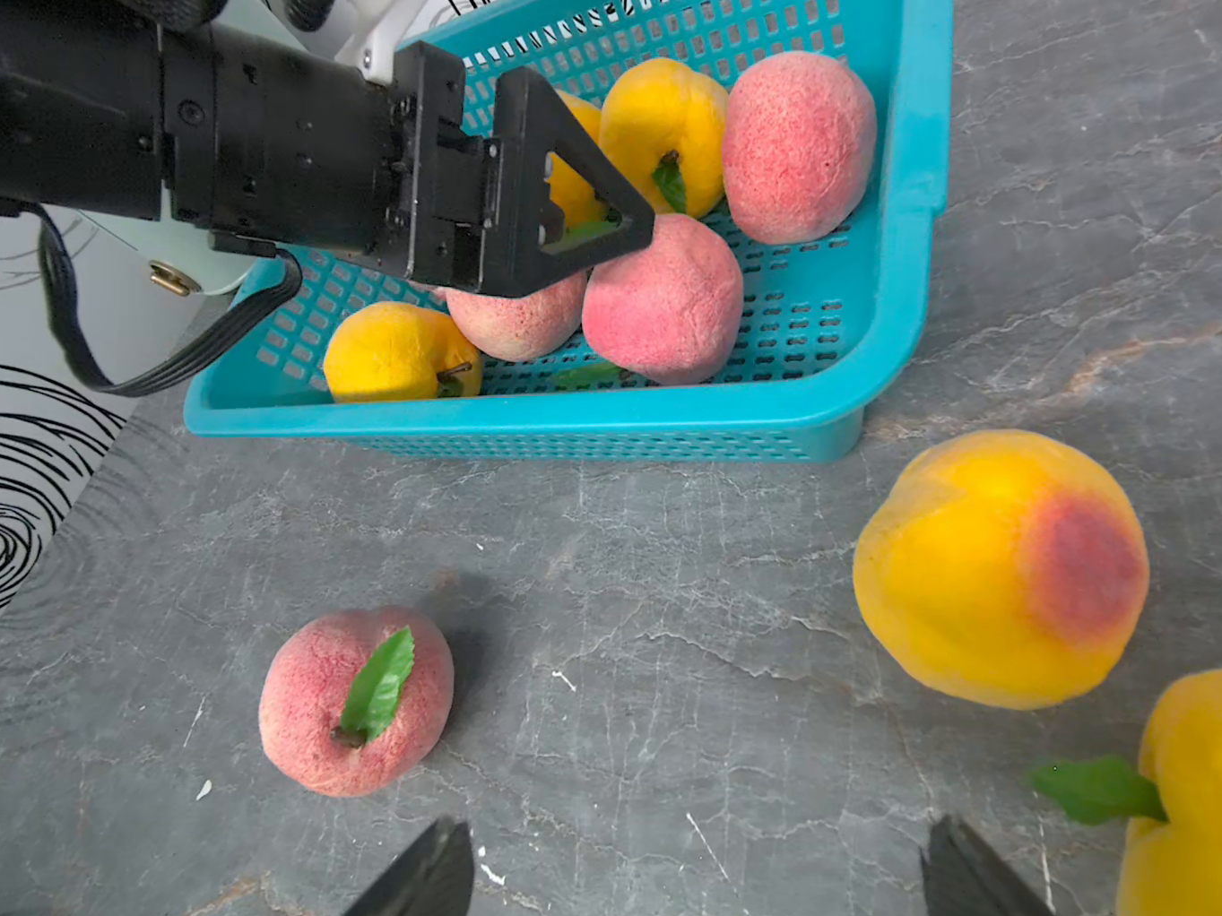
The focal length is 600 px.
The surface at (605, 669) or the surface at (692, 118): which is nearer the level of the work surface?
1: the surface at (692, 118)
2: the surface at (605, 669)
2: the surface at (605, 669)

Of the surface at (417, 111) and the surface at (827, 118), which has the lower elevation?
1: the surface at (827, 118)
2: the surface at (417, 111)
1: the surface at (827, 118)

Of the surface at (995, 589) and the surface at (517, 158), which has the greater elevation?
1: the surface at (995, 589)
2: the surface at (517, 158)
2: the surface at (517, 158)

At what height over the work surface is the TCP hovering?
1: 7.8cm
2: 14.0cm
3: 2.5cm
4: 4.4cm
2: 14.0cm

